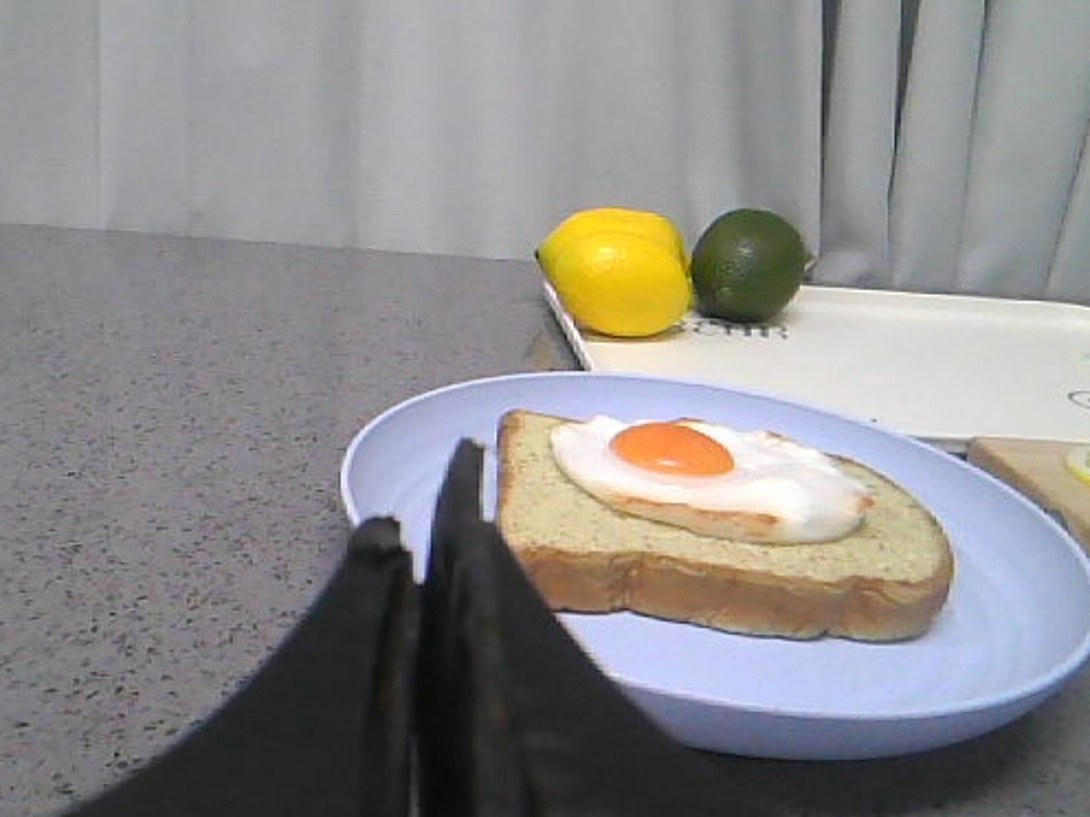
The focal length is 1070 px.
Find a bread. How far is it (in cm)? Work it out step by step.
Pixel: (873, 585)
Edge pixels: (496, 503), (953, 572)
Size in the image = sqrt((953 - 496)^2 + (572 - 503)^2) = 462 px
Physical size: about 13.5 cm
Distance from the camera = focal length * physical size / size in the image = 1070 * 13.5 / 462 = 31.3 cm
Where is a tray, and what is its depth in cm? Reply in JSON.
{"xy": [943, 367], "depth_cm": 60.1}
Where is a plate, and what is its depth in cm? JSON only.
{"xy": [1016, 629], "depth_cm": 31.5}
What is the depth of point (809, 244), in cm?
78.9
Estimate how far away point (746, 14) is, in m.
0.744
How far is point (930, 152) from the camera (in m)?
0.777
